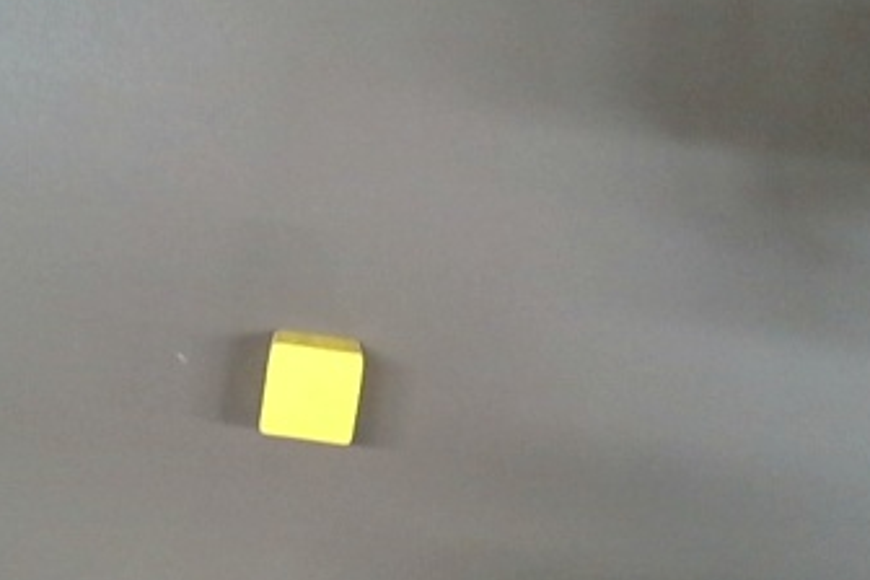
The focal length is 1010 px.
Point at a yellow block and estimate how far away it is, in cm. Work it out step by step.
Location: (314, 374)
Edges: (305, 438), (319, 335)
Apparent size = sqrt((319 - 305)^2 + (438 - 335)^2) = 104 px
True size: about 5.5 cm
Distance = focal length * true size / apparent size = 1010 * 5.5 / 104 = 53.4 cm
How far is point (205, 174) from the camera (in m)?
0.563
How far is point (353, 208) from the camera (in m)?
0.564
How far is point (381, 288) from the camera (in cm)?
56.9
